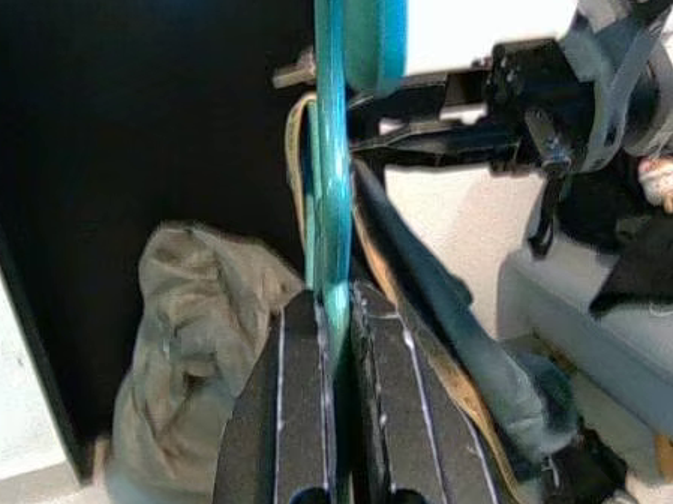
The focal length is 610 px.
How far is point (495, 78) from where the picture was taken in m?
0.281

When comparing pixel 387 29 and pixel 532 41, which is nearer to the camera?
pixel 387 29

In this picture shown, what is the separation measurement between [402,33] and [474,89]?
0.223 metres

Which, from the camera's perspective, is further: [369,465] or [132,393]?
[132,393]

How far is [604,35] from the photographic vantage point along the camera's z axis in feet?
0.838

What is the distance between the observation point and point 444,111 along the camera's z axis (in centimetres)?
29.2

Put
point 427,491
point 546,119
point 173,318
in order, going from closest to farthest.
point 427,491 < point 546,119 < point 173,318

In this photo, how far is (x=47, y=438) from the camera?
1.172 meters

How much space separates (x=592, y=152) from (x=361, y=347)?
0.758 ft

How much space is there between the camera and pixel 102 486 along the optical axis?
4.002ft

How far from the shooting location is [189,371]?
1054 mm

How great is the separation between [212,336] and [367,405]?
0.990 m

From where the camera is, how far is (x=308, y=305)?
0.095 m

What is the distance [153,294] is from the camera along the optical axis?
3.570 feet

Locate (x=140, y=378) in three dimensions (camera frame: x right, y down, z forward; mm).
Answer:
(-361, 233, 1118)

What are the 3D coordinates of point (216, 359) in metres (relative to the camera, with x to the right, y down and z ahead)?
(-0.201, 0.180, 1.034)

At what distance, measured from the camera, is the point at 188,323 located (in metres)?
1.064

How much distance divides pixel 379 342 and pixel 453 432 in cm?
1.6

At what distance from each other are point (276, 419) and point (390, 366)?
0.017m

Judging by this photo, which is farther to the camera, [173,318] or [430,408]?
[173,318]

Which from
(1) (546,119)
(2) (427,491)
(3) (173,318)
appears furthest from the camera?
(3) (173,318)

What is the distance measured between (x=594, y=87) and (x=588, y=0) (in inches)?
1.50

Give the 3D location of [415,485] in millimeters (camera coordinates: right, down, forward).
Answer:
(9, 25, 68)
